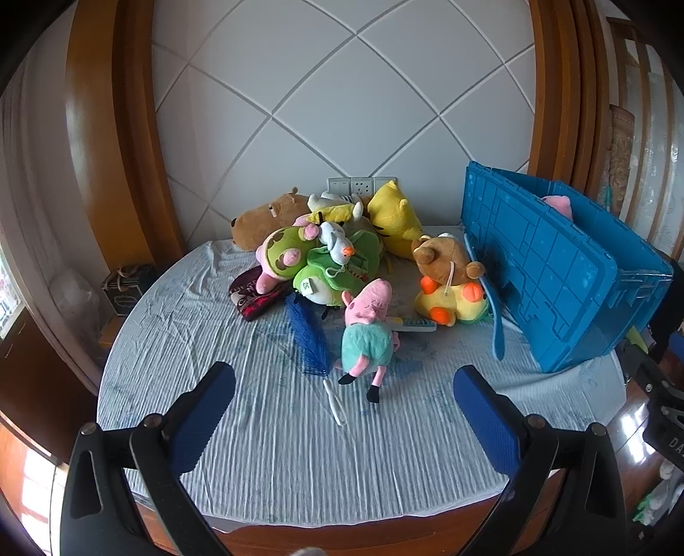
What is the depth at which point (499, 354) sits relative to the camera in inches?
17.21

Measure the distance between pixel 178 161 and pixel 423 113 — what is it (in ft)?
3.05

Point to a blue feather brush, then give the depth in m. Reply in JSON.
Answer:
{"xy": [310, 338], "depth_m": 0.503}

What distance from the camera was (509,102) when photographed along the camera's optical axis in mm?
695

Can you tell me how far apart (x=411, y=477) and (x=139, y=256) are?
3.754ft

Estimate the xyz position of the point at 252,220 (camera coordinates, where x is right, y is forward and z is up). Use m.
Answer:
(-0.277, 0.771, 0.212)

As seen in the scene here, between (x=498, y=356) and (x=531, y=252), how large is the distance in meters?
0.21

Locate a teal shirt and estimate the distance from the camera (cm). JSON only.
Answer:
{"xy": [368, 334], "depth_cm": 44.4}

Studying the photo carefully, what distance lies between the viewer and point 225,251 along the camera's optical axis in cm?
85.9

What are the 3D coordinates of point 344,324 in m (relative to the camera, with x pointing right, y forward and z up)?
(0.007, 0.579, -0.080)

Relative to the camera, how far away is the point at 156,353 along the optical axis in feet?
1.65

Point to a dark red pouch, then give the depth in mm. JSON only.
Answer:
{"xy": [257, 295], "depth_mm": 625}

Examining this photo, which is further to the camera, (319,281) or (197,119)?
(197,119)

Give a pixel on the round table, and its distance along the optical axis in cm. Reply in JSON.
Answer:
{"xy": [299, 449], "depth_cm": 36.1}

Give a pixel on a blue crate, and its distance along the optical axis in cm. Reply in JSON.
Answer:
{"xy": [552, 274], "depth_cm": 36.1}

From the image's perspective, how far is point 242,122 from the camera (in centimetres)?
73.1

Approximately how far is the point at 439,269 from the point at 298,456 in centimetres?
42.0

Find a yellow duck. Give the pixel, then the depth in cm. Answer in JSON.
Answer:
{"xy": [449, 282], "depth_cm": 48.9}

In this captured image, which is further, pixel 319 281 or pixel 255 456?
pixel 319 281

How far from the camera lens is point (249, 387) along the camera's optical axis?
0.45 m

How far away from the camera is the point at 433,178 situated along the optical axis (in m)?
0.92

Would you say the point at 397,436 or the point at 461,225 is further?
the point at 461,225

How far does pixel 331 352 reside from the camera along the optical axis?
0.52 meters
